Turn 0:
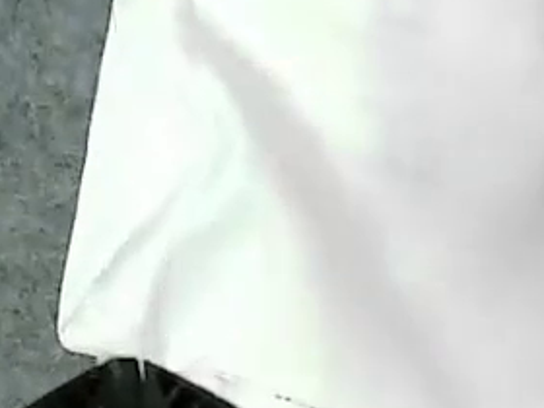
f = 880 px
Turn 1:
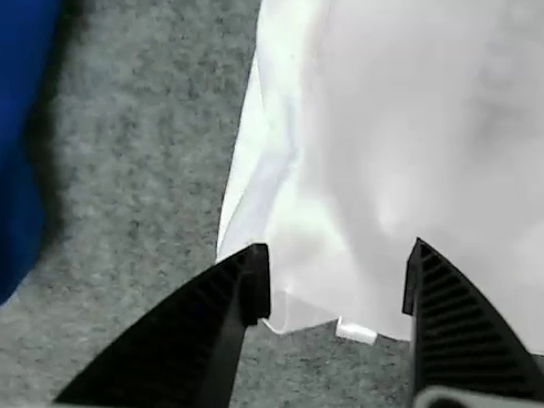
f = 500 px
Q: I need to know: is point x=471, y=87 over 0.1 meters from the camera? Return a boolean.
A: true
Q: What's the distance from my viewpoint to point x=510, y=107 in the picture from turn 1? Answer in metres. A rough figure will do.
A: Looking through the camera, point x=510, y=107 in the picture from turn 1 is about 0.16 meters away.
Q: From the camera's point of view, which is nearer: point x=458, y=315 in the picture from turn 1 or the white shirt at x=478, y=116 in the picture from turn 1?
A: Of point x=458, y=315 in the picture from turn 1 and the white shirt at x=478, y=116 in the picture from turn 1, the lower depth value goes to point x=458, y=315 in the picture from turn 1.
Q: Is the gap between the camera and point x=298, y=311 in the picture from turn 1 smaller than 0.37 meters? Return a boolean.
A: true
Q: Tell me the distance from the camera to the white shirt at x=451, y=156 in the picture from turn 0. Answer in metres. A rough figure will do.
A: The picture puts the white shirt at x=451, y=156 in the picture from turn 0 at a depth of 0.22 meters.
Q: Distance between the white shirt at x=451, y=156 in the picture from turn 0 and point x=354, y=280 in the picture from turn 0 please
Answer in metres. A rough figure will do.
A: The distance of the white shirt at x=451, y=156 in the picture from turn 0 from point x=354, y=280 in the picture from turn 0 is about 0.04 meters.
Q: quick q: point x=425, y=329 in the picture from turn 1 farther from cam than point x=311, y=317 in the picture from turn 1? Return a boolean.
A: false
